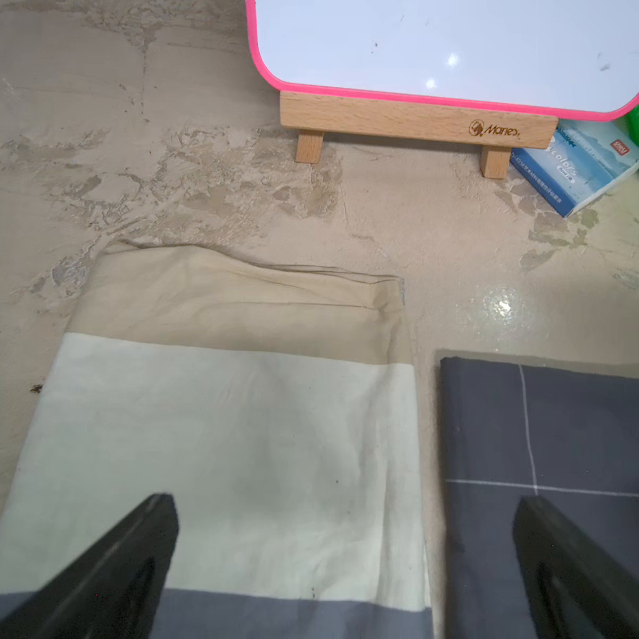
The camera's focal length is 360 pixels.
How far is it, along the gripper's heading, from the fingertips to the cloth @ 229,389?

About 4.3 inches along the axis.

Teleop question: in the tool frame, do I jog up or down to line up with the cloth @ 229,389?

You'd move down.

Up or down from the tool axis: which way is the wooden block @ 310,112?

It's up.

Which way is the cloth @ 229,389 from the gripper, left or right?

From what I can see, left.

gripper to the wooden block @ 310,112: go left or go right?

left

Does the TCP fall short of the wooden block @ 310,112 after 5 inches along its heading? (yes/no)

yes

